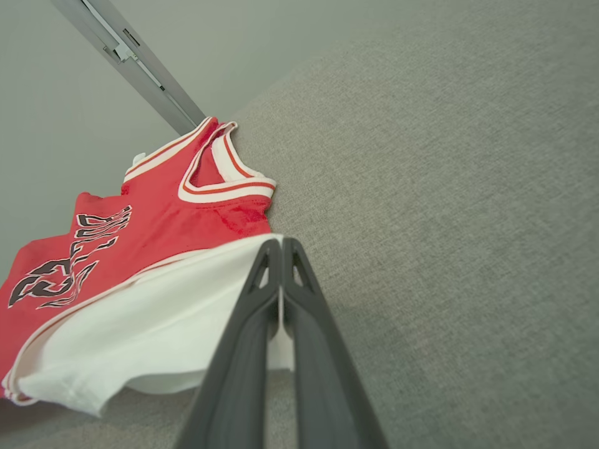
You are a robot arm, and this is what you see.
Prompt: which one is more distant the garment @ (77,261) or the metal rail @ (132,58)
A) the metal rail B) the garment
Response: A) the metal rail

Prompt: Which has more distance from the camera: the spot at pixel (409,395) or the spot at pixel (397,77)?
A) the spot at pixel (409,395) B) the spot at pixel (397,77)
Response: B) the spot at pixel (397,77)

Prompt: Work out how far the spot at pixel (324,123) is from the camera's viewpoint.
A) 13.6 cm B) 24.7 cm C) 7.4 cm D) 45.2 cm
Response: B) 24.7 cm

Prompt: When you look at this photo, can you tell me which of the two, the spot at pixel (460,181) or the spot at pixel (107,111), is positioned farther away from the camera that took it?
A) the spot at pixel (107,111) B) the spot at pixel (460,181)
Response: A) the spot at pixel (107,111)

